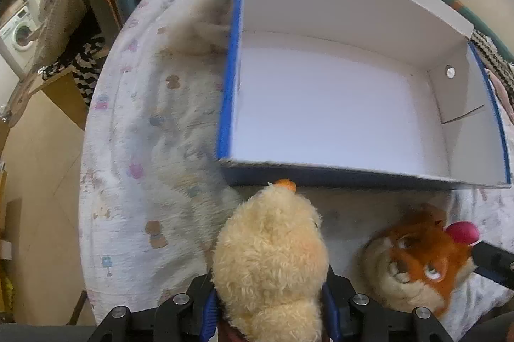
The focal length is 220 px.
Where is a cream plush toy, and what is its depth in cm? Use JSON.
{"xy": [270, 268], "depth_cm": 7.3}
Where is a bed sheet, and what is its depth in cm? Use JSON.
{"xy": [158, 201], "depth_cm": 19.3}
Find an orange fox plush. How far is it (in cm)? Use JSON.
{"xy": [413, 265], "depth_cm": 15.2}
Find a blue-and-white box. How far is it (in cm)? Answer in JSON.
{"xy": [356, 80], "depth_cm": 24.3}
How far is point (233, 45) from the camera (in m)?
0.106
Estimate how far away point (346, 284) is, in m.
0.086
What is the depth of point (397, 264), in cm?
15.9
